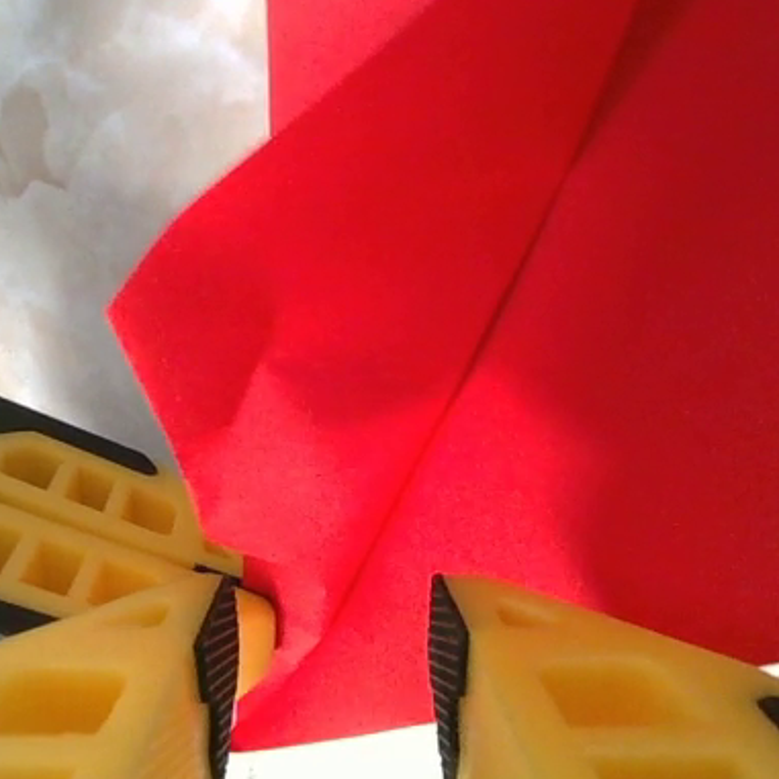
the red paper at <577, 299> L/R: right
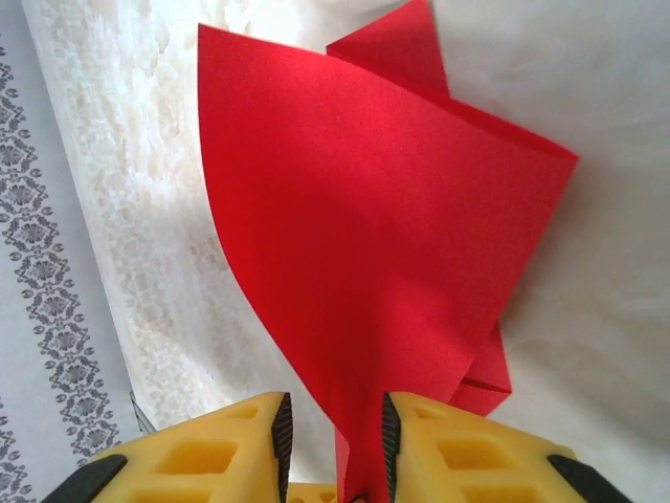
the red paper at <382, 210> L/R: right
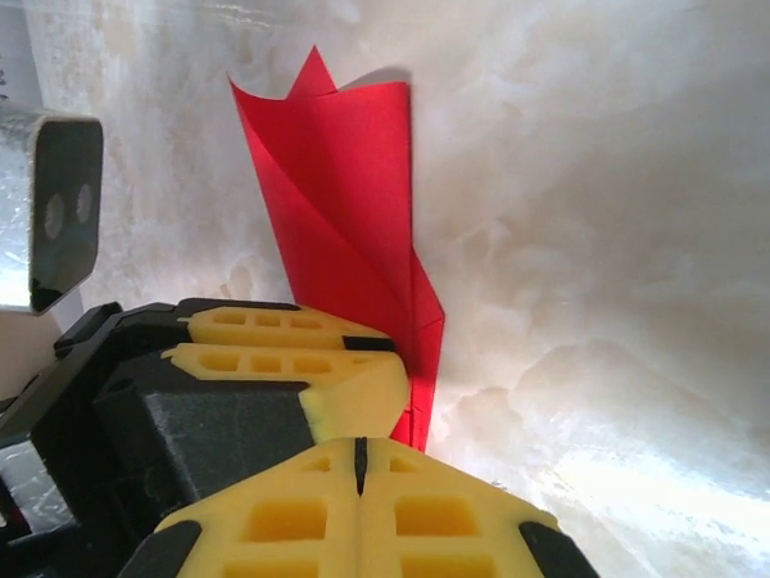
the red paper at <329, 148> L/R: left
